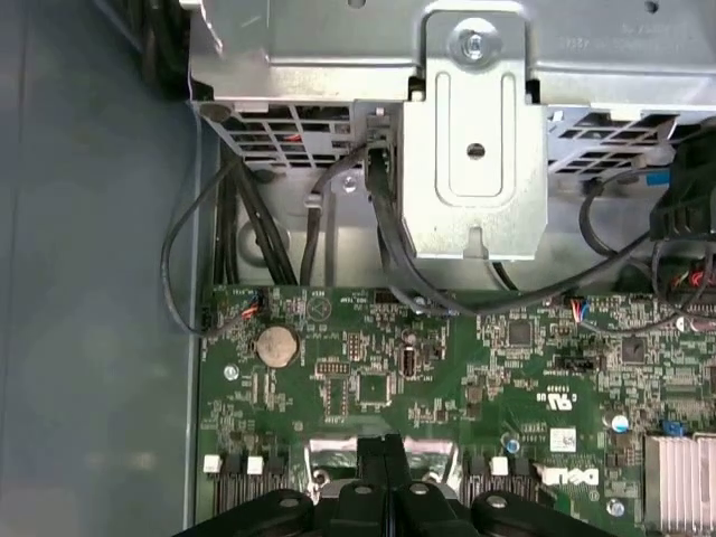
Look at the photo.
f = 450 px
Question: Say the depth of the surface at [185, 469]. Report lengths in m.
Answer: approx. 0.214 m

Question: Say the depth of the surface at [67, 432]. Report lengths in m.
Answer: approx. 0.129 m

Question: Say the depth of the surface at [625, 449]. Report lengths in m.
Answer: approx. 0.221 m

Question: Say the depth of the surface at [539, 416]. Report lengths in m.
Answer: approx. 0.223 m

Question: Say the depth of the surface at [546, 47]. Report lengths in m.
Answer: approx. 0.149 m

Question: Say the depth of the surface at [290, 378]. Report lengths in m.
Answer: approx. 0.225 m

